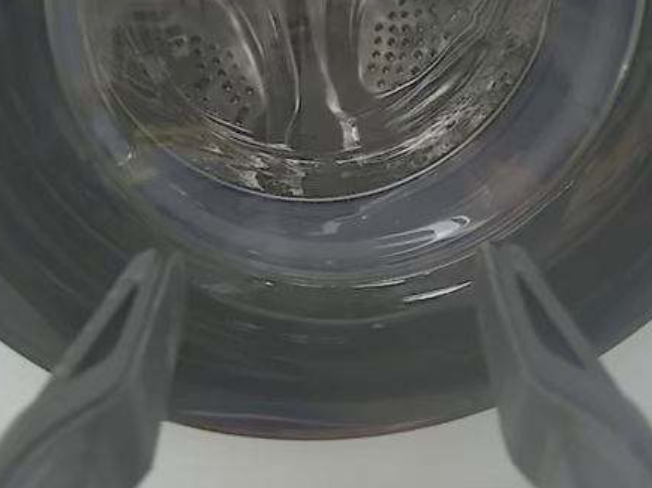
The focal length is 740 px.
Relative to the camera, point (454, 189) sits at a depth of forty-five centimetres.
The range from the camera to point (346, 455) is fifty-three centimetres.
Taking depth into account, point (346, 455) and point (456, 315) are sixteen centimetres apart.
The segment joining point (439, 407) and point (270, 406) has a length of ten centimetres.
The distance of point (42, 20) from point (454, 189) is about twenty-five centimetres.
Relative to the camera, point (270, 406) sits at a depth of forty-five centimetres.
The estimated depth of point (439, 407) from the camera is forty-five centimetres.
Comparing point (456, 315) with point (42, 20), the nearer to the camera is point (42, 20).
